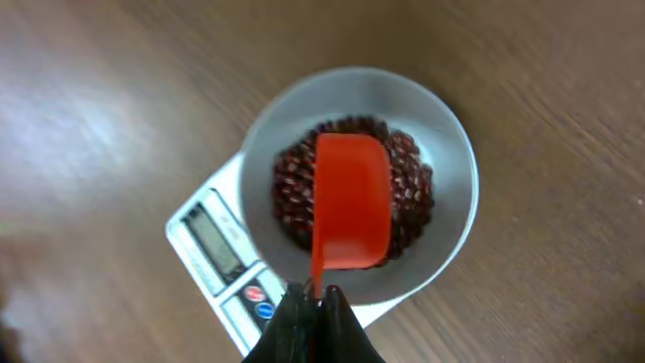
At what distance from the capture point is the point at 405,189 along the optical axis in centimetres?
19.4

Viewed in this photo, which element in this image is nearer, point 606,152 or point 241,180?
point 241,180

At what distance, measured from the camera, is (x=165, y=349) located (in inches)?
10.79

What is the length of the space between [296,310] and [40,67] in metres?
0.412

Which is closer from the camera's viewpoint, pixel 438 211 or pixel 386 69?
pixel 438 211

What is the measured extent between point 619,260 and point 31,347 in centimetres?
48.5

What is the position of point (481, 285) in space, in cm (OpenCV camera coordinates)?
(11.1, 7.2, 22.3)

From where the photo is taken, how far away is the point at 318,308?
0.264 ft

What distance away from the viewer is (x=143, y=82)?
30.4 cm

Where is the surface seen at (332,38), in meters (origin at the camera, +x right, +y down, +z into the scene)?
(0.010, -0.115, 0.265)

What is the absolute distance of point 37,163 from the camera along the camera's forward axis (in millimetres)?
325

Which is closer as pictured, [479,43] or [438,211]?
[438,211]

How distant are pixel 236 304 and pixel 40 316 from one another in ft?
0.702

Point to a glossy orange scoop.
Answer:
(352, 206)

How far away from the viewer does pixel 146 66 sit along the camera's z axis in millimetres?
304

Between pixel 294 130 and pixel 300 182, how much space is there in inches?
1.25

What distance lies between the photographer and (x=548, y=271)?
21.5 cm

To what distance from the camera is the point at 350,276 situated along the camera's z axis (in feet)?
0.623
